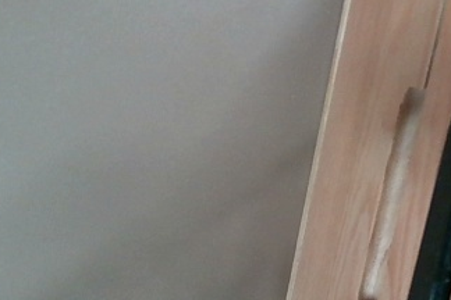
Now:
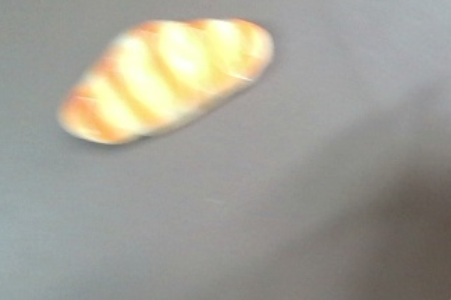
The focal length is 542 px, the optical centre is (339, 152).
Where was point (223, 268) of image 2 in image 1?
out of view
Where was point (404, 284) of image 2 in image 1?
[136, 166]
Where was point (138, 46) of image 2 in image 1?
out of view
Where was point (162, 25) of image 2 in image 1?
out of view
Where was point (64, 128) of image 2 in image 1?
out of view
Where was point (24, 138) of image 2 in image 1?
out of view
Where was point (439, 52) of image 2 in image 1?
out of view
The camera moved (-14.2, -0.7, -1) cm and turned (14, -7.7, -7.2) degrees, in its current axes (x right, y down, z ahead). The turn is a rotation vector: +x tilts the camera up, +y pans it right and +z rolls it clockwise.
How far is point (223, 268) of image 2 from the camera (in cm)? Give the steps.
Match in image 1: out of view, so can't triangulate
Depth ≈ 37.9 cm
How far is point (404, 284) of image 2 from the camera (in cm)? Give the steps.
Match in image 1: (136, 166)
Lens distortion: small
Corrected for the turn = (136, 166) rotated by (-14, 7.7, 7.2) degrees = (202, 277)
Parallax in x = 202 − 404 = -202 px
Pixels from centre = 202 − 339 = -137 px
Depth = (focal length × move right − pixels from centre × move ahead) ÷ parallax = (542 × (-14.2) − (-137) × (-1)) ÷ (-202) = (-7696.4 − 137) ÷ (-202) = -7833.4 ÷ (-202) = 38.8 cm
